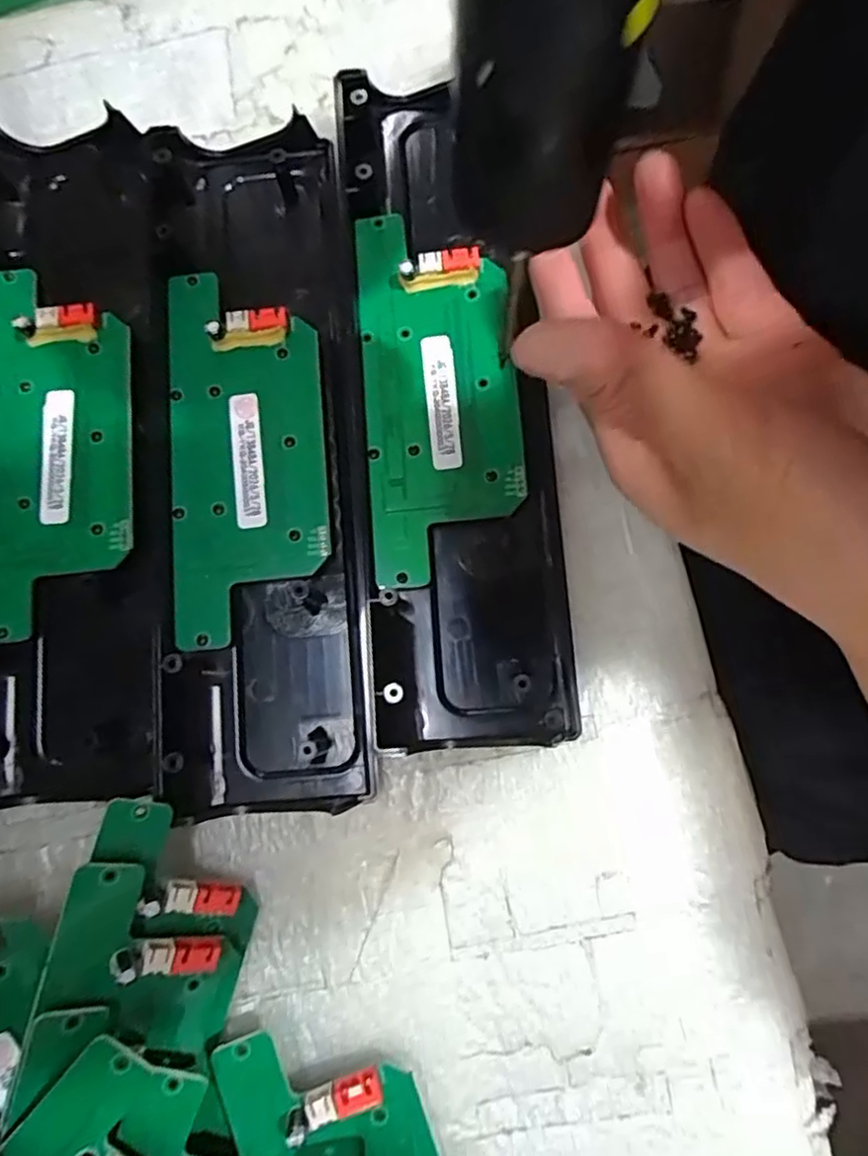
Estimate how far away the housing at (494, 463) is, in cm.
23.1
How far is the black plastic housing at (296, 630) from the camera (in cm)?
23.0
